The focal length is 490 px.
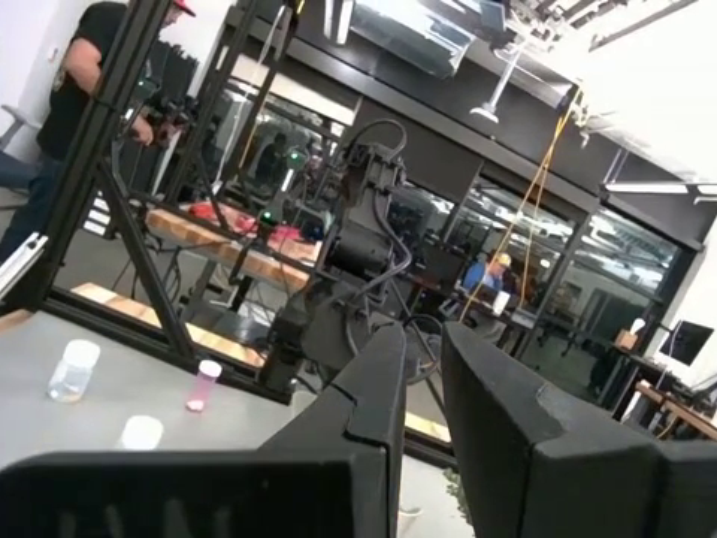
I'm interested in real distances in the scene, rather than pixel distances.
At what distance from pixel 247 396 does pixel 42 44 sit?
327.6 centimetres

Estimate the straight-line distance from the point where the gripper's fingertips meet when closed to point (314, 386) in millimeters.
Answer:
680

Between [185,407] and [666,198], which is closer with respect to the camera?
[185,407]

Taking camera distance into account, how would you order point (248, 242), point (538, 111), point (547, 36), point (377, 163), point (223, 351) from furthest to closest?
1. point (538, 111)
2. point (547, 36)
3. point (248, 242)
4. point (223, 351)
5. point (377, 163)

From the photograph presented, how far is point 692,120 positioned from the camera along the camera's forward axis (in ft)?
12.424

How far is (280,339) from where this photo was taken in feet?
2.417

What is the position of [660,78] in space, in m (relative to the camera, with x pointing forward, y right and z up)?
(3.516, 2.309, 1.455)

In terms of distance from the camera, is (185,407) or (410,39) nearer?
(185,407)

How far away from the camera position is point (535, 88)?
14.771 feet

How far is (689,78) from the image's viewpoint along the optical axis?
3.362 meters

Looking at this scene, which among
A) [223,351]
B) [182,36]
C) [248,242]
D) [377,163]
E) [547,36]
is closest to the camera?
[377,163]

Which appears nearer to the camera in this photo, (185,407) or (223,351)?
(185,407)

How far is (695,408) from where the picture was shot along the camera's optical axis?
10.781 feet

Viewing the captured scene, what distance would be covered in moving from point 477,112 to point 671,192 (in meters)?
2.175

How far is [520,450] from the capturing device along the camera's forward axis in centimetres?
6.0

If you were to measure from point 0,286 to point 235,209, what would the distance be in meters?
1.515

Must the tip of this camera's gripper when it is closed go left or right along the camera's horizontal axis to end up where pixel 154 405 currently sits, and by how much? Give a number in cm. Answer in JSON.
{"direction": "left", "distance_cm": 26.3}

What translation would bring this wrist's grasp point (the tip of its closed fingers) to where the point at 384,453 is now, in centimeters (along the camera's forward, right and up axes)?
(-4.9, -1.3, -0.5)

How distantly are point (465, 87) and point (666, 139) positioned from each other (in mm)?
1924

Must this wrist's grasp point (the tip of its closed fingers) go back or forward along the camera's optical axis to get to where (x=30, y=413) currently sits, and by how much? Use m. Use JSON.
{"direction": "forward", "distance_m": 0.390}

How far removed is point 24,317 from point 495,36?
376.8cm

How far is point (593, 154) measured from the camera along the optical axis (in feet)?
15.199

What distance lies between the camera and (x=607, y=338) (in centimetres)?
473.2

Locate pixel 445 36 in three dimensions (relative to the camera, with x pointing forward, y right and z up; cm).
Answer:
(389.1, 71.8, 190.5)

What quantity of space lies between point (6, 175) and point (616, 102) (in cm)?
451.1

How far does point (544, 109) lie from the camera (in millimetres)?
4563

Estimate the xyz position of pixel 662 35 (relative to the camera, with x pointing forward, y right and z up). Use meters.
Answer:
(3.110, 2.058, 1.584)
